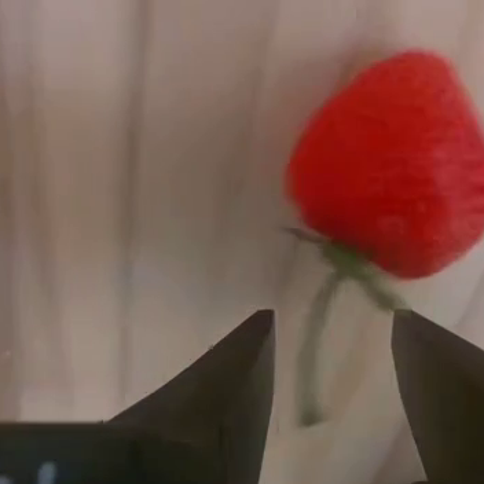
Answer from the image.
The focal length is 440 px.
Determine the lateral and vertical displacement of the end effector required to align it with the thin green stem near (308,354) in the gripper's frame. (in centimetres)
0.7 to the left, 2.1 down
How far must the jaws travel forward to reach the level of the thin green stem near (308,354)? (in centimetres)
1.8
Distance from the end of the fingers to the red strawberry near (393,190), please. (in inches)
1.6
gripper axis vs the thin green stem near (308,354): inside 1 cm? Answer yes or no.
no
